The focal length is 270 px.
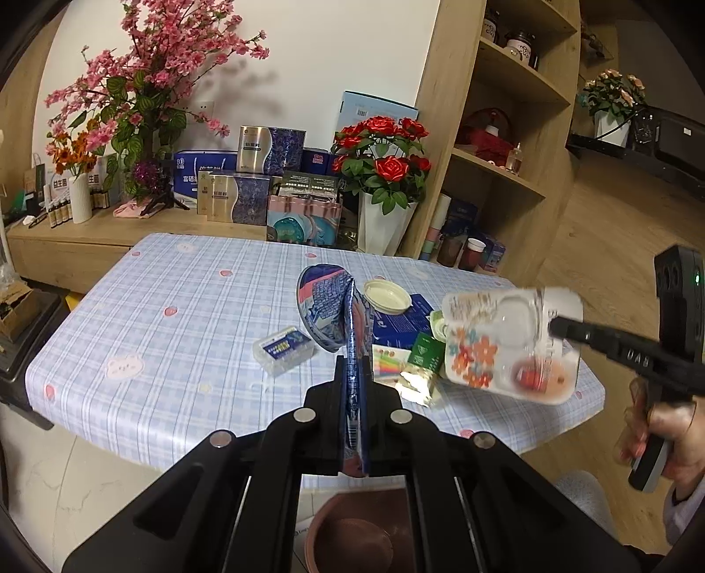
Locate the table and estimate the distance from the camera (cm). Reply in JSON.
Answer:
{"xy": [176, 309], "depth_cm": 40.3}

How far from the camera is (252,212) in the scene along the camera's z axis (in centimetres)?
82.1

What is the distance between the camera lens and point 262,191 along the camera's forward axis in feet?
2.589

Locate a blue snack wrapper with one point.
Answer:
(328, 304)

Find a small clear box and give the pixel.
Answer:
(284, 348)

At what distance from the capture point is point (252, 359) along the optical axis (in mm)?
364

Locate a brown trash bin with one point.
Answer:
[352, 533]

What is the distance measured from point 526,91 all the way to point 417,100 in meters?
0.438

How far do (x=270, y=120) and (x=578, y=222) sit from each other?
1.178 meters

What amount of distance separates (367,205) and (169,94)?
2.739 ft

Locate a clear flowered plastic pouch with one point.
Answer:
(506, 344)

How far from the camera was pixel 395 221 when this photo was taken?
74.8 centimetres

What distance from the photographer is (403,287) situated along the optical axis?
0.647m

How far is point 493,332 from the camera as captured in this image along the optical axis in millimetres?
243

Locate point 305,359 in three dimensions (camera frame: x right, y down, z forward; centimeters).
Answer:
(-6.7, 9.9, 38.8)

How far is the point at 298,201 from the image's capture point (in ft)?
2.220

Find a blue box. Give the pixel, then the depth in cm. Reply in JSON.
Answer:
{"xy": [401, 324], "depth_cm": 44.4}

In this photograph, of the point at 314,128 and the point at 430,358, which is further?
the point at 314,128

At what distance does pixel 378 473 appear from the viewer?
6.4cm

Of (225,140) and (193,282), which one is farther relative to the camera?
(225,140)

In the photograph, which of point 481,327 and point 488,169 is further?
point 488,169

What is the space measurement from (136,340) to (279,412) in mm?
257

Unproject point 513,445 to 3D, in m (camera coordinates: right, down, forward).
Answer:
(0.254, 0.238, 0.316)
